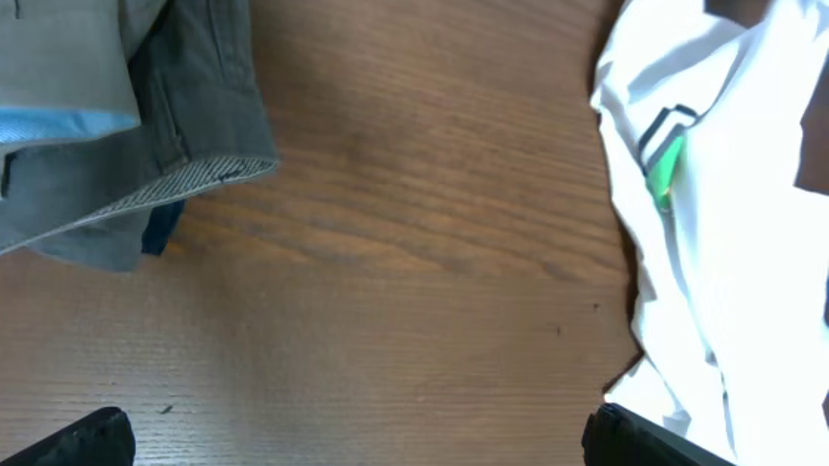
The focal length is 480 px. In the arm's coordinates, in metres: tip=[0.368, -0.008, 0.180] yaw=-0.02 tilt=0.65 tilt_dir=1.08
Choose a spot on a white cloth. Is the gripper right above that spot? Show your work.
White cloth: at (726, 384)
Going straight down, the gripper lands at: (247, 353)
Error right in the image ~ 0.351 m
Error up in the image ~ -0.025 m
Image right, in the arm's axes = (cos(yaw), sin(yaw)) = (cos(-0.02), sin(-0.02)) = (1.000, -0.020)
Image up, in the arm's axes = (-sin(yaw), cos(yaw)) = (0.020, 1.000)
Move = error right * image right + error up * image up = 0.351 * (1.000, -0.020) + (-0.025) * (0.020, 1.000) = (0.350, -0.032) m
Target = tip + move = (0.368, -0.008) + (0.350, -0.032) = (0.718, -0.040) m
Length of the move = sqrt(0.350**2 + (-0.032)**2) = 0.351 m
Lined up (within 0.02 m)? 0.351 >= 0.02, so no
